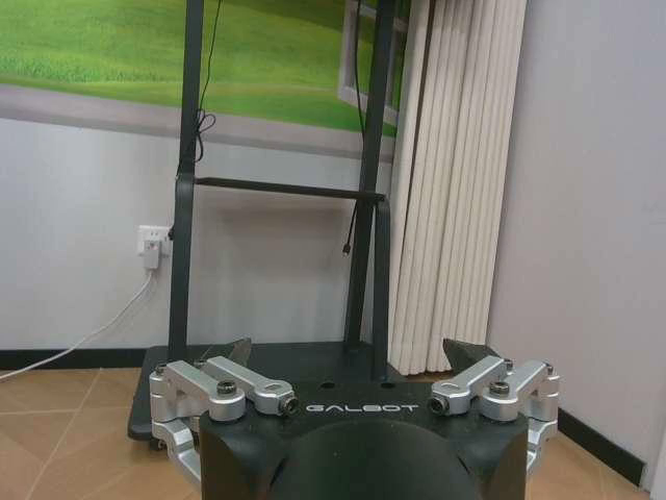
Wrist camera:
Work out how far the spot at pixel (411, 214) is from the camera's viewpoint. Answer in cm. Roughly 123.9 cm from the viewpoint.
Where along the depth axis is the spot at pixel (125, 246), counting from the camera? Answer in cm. Approximately 117.4 cm.
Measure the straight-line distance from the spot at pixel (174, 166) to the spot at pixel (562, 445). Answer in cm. Close to 129.6 cm.
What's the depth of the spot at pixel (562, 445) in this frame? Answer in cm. The spot at pixel (562, 445) sits about 104.3 cm away.
